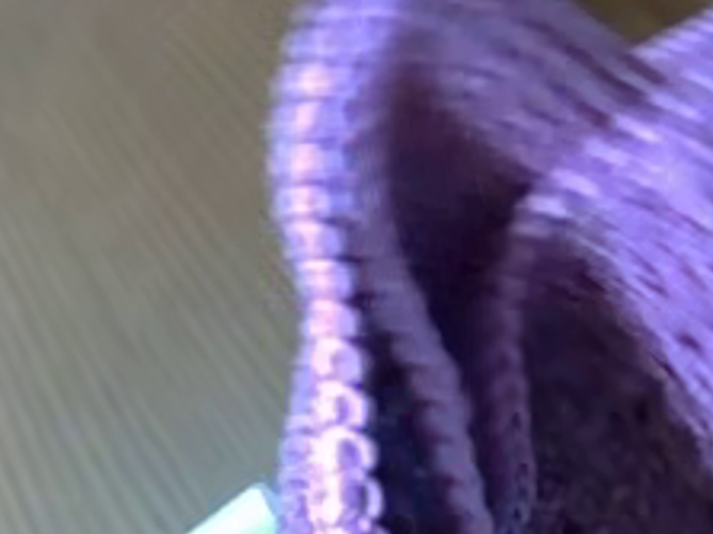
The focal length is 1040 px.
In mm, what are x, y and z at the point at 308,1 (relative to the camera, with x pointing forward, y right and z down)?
(253, -12, -65)

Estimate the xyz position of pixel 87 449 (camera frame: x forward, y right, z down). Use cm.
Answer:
(25.9, -6.7, 4.6)

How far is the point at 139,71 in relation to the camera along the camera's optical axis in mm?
280

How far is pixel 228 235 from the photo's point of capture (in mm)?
250

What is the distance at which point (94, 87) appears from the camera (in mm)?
288

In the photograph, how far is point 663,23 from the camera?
0.20m

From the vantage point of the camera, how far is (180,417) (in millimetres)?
245

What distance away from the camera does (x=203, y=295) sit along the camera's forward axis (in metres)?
0.25

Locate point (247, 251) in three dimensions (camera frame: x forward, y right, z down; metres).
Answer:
(0.245, -0.026, -0.004)

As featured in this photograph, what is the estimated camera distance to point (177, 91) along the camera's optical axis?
27.0cm

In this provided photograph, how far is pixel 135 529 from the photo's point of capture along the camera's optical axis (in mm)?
245

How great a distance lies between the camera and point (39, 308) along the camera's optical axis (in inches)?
10.99
